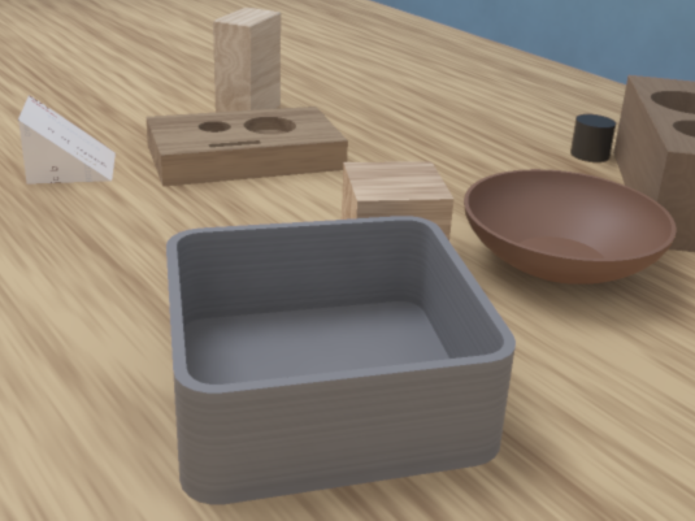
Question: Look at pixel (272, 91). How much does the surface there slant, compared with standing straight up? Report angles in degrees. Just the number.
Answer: 0

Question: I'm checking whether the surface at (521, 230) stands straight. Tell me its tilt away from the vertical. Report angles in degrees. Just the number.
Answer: 60

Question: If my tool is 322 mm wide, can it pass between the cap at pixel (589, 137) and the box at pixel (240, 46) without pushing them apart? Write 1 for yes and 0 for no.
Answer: 0

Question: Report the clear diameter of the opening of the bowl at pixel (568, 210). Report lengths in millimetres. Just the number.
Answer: 107

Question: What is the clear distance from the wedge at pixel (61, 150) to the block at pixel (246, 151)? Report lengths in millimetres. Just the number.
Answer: 22

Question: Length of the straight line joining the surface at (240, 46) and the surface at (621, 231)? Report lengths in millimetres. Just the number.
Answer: 297

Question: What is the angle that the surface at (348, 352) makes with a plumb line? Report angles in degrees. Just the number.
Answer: 90

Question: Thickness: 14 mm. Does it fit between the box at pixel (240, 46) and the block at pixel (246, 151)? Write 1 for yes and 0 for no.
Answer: 1

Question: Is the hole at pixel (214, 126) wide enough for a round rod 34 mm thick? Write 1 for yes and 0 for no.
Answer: 0

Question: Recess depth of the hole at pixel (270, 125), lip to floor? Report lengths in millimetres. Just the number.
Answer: 10

